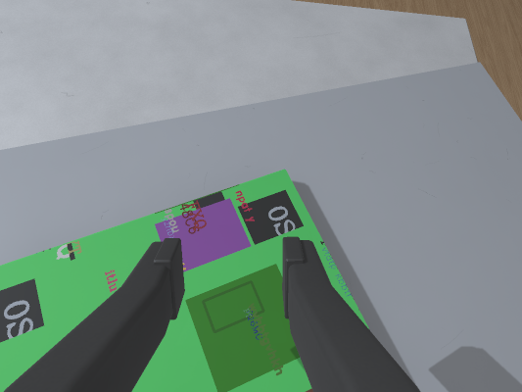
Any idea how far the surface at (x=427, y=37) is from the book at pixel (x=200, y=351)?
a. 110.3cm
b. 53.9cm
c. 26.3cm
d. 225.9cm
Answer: c
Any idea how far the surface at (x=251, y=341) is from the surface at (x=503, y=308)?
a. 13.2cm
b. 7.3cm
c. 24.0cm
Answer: a
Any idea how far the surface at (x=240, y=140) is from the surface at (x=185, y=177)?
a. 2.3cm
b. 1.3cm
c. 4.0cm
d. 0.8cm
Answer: c
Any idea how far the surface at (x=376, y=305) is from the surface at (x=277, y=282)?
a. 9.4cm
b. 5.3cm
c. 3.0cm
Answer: b
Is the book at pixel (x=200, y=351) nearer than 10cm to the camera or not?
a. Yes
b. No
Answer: b
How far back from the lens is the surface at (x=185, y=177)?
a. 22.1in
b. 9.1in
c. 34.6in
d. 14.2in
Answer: b
